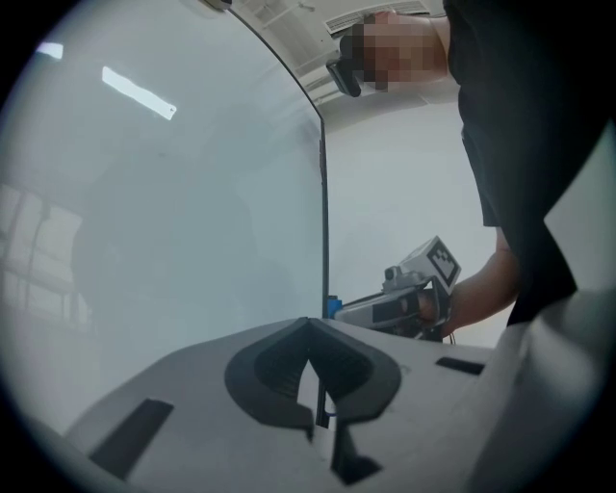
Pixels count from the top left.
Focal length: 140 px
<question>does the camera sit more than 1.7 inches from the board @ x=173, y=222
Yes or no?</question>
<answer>yes</answer>
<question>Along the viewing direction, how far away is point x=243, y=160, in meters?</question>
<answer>0.151 meters</answer>
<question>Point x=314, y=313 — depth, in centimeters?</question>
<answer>23.1 centimeters</answer>
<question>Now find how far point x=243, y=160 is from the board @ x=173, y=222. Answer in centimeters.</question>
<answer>10.9 centimeters</answer>
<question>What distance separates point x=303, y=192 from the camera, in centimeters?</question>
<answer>25.8 centimeters</answer>
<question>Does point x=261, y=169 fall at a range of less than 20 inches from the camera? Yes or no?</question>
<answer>yes</answer>
